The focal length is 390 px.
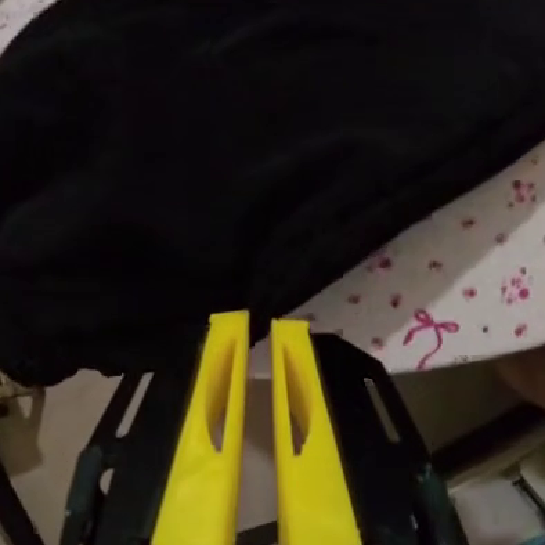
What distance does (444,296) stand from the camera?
0.695 feet

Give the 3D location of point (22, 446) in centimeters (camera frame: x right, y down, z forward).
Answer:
(-108.6, 72.1, 136.2)

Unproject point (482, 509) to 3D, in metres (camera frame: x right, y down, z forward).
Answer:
(0.377, 0.405, 0.546)

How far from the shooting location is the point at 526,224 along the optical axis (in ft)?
0.665

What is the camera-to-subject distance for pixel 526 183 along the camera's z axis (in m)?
0.205

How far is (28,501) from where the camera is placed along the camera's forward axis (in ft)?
4.439

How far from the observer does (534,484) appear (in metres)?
0.523

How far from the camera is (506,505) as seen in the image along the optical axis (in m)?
0.524

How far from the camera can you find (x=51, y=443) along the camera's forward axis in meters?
1.317

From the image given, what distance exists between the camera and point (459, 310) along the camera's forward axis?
20.9 cm

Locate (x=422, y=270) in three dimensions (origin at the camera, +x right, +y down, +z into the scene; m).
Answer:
(0.086, -0.003, 0.216)

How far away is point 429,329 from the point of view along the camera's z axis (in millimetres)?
212
